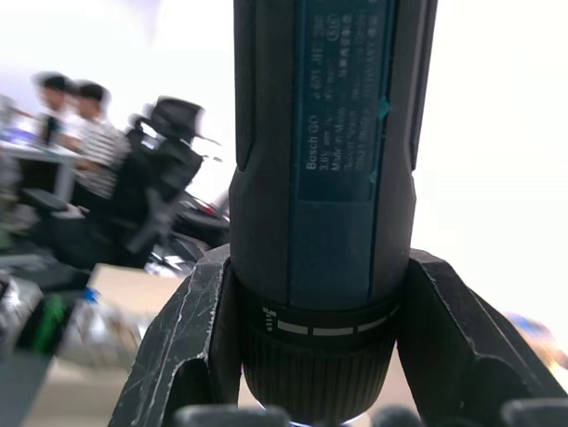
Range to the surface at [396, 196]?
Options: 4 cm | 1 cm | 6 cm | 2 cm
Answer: 6 cm
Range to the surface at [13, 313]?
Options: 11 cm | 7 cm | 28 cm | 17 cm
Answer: 28 cm
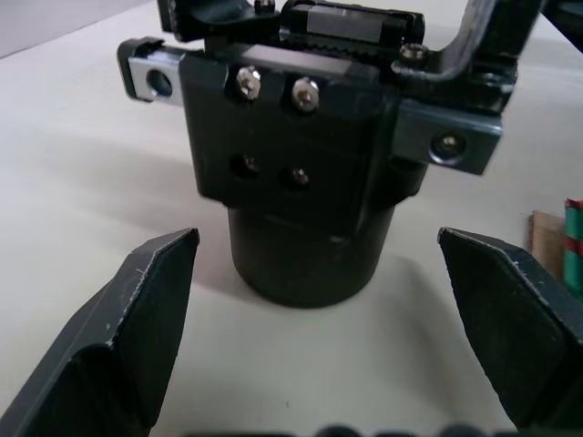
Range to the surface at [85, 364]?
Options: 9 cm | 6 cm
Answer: 6 cm
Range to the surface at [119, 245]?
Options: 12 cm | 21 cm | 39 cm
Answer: 12 cm
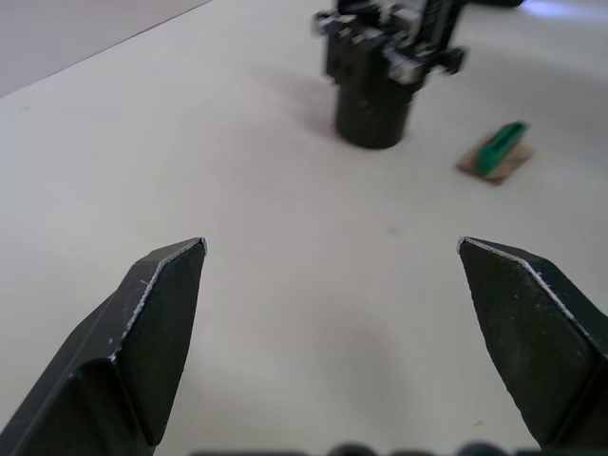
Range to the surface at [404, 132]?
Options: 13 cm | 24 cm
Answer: 24 cm
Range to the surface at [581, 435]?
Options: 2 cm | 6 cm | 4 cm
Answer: 6 cm
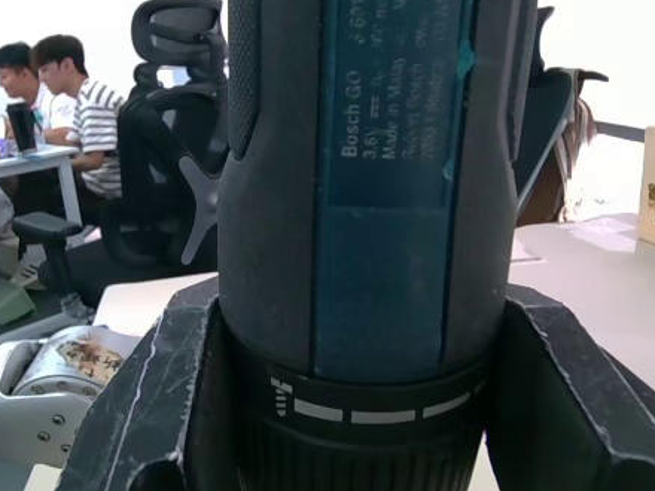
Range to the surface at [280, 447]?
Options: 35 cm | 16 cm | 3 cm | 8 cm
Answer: 8 cm
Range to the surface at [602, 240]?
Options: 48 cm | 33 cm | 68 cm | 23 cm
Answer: 68 cm
